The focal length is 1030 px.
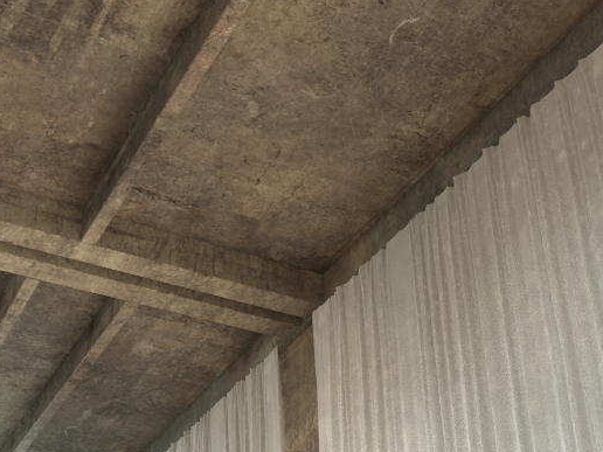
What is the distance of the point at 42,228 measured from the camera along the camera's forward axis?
1322 cm

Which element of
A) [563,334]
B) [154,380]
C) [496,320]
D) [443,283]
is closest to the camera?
[563,334]

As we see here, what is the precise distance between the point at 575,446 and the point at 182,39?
232 inches

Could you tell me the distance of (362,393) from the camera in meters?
12.8

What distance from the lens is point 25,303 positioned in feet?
47.7

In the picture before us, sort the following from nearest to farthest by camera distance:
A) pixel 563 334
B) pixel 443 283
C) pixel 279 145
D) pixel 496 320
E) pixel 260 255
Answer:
pixel 563 334, pixel 496 320, pixel 443 283, pixel 279 145, pixel 260 255

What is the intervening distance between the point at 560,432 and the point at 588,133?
3016mm

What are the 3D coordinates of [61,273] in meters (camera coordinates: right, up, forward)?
(-3.23, -0.65, 13.97)

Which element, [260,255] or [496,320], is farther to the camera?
[260,255]

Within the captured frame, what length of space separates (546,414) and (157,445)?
37.4 ft

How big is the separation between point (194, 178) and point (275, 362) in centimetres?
352

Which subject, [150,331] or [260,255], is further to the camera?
[150,331]

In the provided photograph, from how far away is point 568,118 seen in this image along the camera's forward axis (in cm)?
1075

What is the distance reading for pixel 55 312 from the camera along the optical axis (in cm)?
1581

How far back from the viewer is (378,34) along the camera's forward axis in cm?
1140

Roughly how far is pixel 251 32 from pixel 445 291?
3.57m

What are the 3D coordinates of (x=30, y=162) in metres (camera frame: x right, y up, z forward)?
(-3.31, 0.75, 12.94)

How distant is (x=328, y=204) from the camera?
13.8 metres

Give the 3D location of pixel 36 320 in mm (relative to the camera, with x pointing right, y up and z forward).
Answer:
(-4106, -1472, 15994)

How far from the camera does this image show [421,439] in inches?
451

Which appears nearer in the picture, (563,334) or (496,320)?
(563,334)

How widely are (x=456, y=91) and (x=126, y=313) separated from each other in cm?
580

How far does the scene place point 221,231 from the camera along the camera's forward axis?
1424 centimetres
